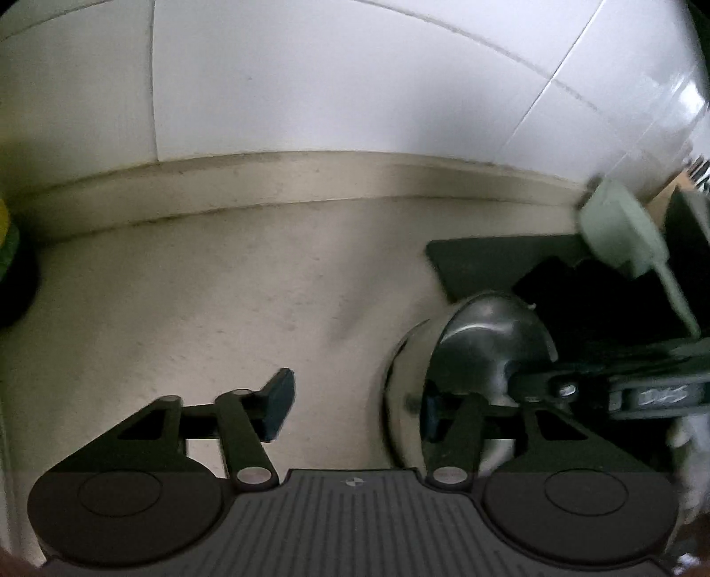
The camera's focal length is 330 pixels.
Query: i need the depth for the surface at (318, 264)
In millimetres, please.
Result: 246 millimetres
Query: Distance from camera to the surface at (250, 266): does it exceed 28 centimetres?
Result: no
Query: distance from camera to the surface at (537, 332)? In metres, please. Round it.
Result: 0.19 metres
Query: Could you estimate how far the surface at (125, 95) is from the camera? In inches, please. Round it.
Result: 5 inches
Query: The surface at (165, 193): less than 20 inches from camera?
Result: yes
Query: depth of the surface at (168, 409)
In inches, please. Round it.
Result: 3 inches
